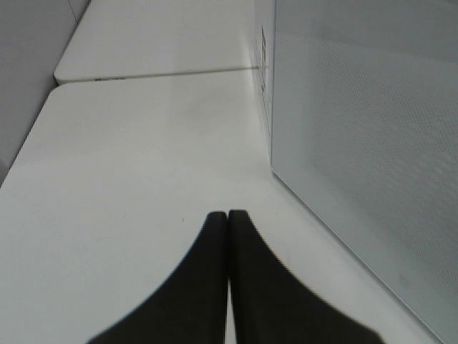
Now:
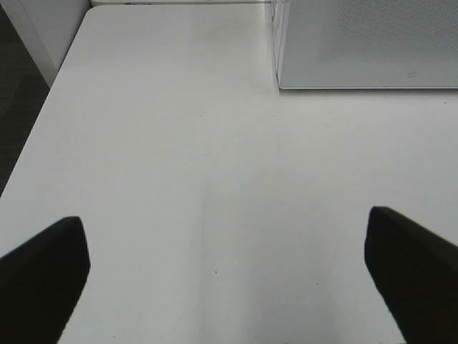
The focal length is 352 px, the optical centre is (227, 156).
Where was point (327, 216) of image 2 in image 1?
out of view
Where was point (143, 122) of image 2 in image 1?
[108, 233]
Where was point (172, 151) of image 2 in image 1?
[145, 276]
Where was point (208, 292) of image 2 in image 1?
out of view
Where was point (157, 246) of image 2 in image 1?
out of view
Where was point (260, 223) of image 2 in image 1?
out of view
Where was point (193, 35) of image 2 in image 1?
[172, 112]
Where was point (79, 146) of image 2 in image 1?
[22, 277]
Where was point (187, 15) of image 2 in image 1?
[164, 89]
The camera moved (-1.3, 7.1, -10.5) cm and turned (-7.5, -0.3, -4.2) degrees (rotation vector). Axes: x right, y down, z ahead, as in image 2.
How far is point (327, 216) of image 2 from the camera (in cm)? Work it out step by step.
Match in image 1: out of view, so can't triangulate
Depth ≈ 40.0 cm
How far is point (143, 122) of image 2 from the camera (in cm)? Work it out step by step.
Match in image 1: (108, 233)
Lens distortion: small
Corrected for the turn = (108, 233) rotated by (7.5, 0.3, 4.2) degrees = (109, 177)
Parallax in y = 177 − 122 = 55 px
Pixels from centre = 177 − 156 = 21 px
Depth = (focal length × move down − pixels from centre × move ahead) ÷ parallax = (352 × 7.1 − 21 × (-10.5)) ÷ 55 = (2499.2 − (-220.5)) ÷ 55 = 2719.7 ÷ 55 = 49.4 cm
